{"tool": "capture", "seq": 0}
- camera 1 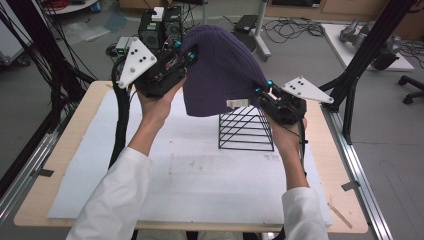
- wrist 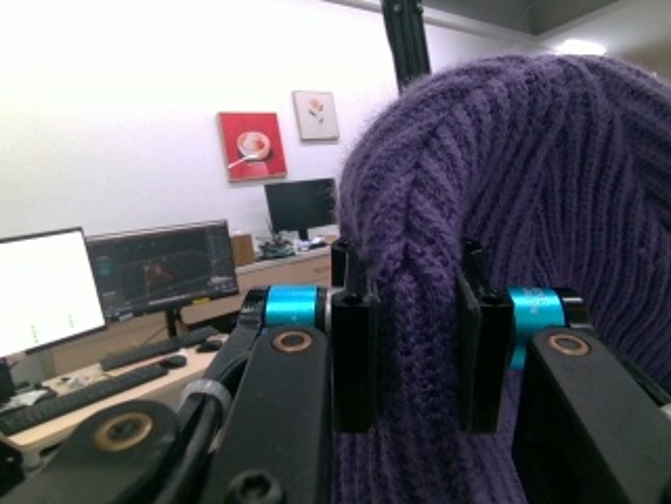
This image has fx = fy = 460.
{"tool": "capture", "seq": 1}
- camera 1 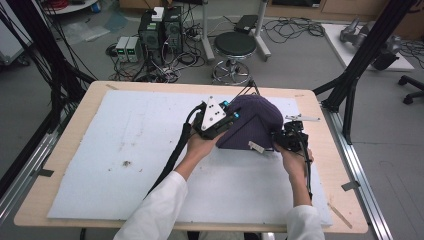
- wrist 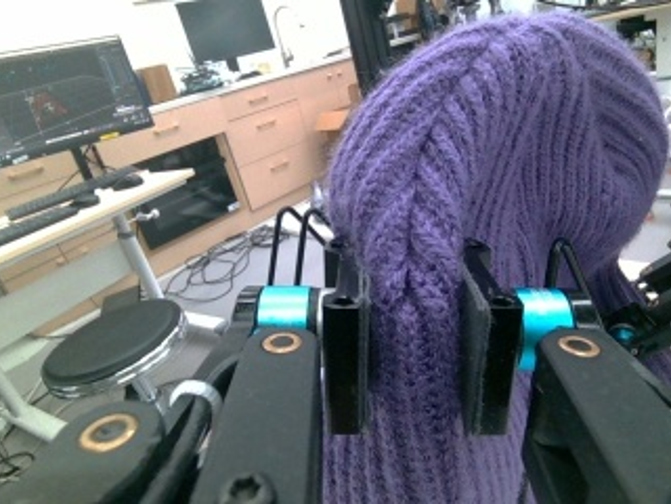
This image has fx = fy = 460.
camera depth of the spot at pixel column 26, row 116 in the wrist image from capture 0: 2.65m
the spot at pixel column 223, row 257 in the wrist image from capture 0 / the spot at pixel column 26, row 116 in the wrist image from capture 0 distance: 1.65m
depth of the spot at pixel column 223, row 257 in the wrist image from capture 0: 1.95m
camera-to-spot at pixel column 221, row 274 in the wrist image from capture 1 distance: 2.39m
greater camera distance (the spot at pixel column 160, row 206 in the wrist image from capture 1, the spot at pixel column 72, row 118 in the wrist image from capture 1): the spot at pixel column 160, row 206 in the wrist image from capture 1
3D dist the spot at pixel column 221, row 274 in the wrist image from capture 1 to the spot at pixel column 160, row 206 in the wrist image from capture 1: 0.54m
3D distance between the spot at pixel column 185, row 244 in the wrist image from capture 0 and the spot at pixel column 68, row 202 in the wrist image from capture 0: 1.32m
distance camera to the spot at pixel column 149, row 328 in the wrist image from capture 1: 1.08m
